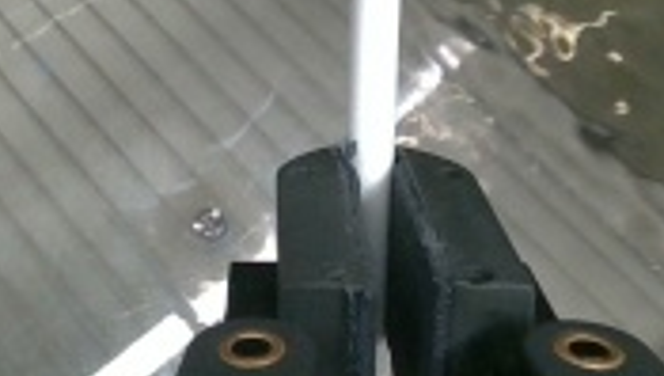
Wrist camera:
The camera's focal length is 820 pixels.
Looking at this photo, what's the depth of the spot at pixel 536,347 in inches? Roughly is fine.
3
Depth to the spot at pixel 442,5, please. (in inches) Roughly is fine.
8
The spot at pixel 339,309 and the spot at pixel 119,131: how much farther off is the second one in inches? Roughly is fine.
5
How much distance separates the camera from the spot at pixel 237,131 in inches? Roughly is fine.
8
